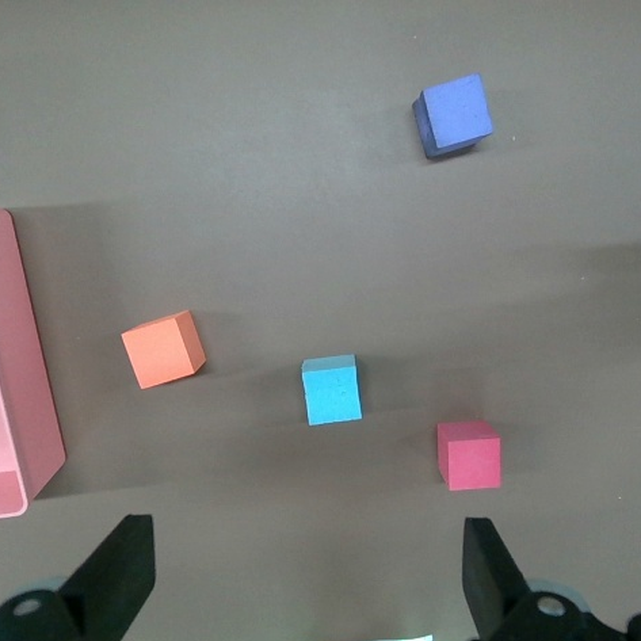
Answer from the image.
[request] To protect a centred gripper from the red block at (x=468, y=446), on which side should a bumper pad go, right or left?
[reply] right
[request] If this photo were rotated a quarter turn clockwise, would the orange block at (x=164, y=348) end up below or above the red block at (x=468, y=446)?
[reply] above
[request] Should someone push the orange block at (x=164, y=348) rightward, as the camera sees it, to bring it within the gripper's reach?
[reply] yes
